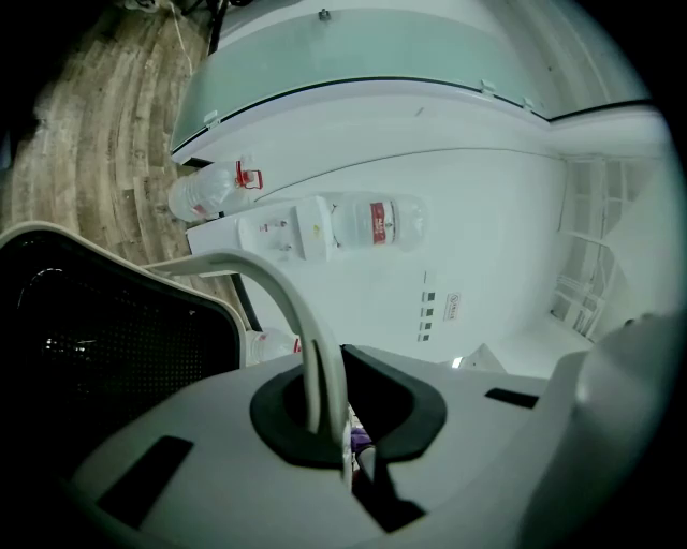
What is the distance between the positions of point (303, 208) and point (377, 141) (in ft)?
1.854

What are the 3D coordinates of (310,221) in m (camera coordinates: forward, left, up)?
(0.639, 0.129, 0.205)

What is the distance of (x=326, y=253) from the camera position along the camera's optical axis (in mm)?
686

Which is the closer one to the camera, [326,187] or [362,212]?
[362,212]

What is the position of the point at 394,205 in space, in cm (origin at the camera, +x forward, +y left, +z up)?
(64.5, -22.3, 28.3)

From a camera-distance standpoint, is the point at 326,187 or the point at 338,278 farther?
the point at 338,278

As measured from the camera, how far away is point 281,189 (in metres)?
0.826

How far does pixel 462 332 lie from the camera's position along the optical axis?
1.146 meters

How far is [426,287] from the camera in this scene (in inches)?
39.74

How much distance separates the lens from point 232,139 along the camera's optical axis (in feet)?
1.976

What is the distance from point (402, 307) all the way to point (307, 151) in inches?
44.46

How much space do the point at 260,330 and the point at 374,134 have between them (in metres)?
1.570

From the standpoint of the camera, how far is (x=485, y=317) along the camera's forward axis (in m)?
1.087

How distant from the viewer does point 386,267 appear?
38.31 inches

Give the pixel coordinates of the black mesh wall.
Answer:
(102,344)

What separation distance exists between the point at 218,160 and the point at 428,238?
139.7cm

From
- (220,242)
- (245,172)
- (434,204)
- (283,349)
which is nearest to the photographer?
(245,172)

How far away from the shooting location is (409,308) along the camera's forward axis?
107.2cm
